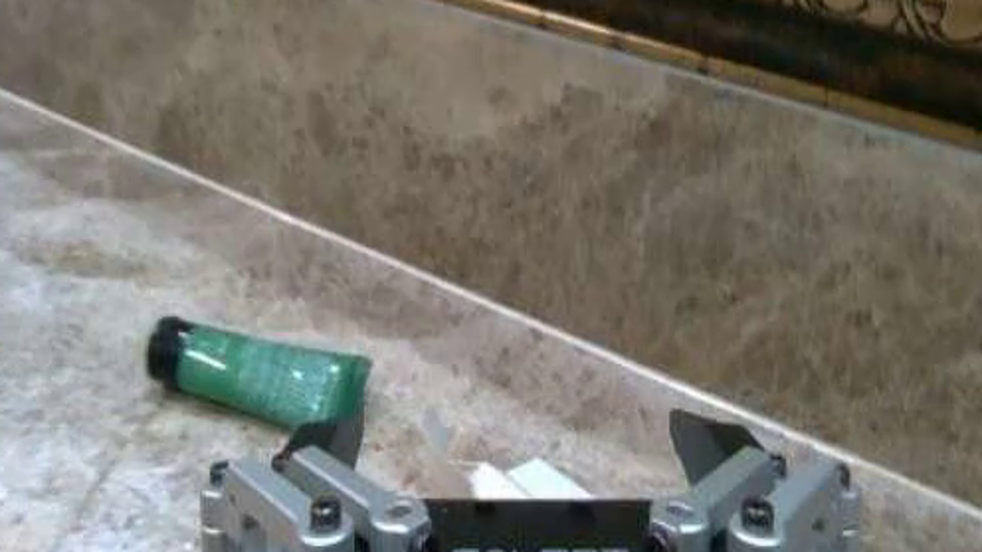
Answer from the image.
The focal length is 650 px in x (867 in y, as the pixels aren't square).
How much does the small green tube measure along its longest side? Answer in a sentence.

From one end to the other, the small green tube is roughly 4.0 inches.

